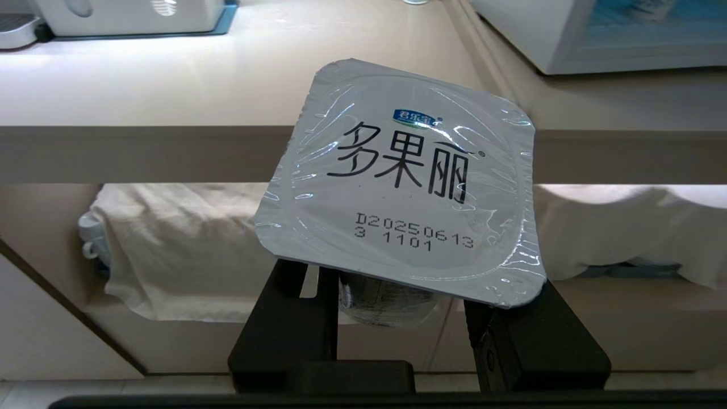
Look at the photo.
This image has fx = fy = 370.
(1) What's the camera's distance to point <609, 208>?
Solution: 730 mm
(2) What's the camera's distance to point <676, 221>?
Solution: 735 mm
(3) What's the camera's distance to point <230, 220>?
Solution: 775 mm
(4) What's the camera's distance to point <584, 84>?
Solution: 540 mm
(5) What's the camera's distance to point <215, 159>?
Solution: 494 mm
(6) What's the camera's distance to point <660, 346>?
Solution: 968 mm
